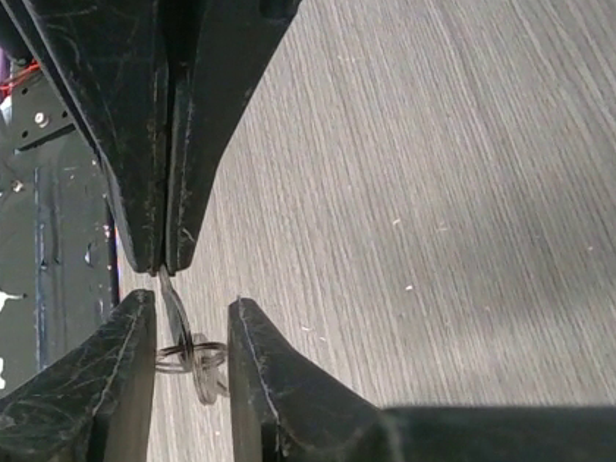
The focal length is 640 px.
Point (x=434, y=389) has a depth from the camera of 301 millimetres.
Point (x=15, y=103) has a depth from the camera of 466 millimetres.
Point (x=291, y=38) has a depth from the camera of 393 millimetres.
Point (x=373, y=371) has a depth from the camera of 313 millimetres.
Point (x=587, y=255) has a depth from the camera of 296 millimetres.
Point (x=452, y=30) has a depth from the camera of 353 millimetres.
